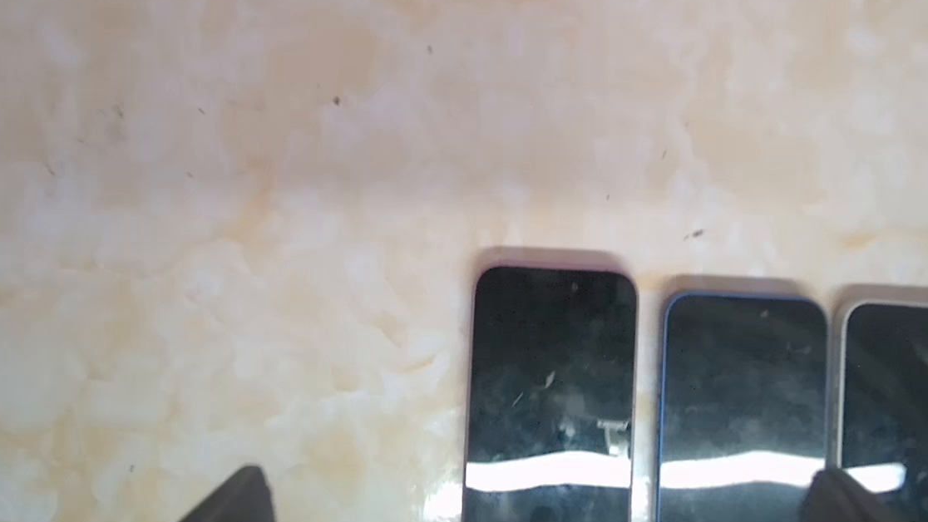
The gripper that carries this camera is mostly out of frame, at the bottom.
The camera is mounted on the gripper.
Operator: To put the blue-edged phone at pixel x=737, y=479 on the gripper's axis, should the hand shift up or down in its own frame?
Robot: down
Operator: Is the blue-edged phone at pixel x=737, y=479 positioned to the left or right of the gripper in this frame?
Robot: right
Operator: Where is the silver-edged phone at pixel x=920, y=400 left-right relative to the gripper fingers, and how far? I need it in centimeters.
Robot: right by 17
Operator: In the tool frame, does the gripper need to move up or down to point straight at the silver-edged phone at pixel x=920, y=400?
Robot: down
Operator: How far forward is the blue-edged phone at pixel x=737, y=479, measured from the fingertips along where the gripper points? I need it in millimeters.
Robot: 99
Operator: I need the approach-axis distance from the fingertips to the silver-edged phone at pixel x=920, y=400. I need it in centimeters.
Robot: 11
